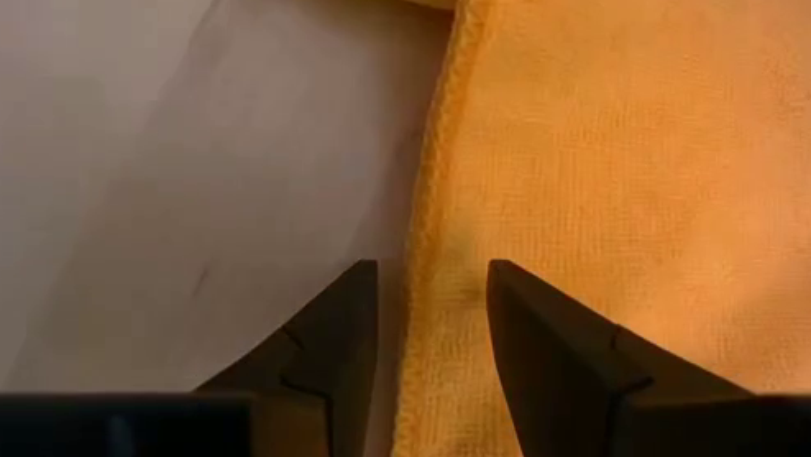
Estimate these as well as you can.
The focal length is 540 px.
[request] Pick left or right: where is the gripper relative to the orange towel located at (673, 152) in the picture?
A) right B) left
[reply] B
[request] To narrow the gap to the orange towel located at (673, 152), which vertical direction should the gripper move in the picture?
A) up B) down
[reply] A
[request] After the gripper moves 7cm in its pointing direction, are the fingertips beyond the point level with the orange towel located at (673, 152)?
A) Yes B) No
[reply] A
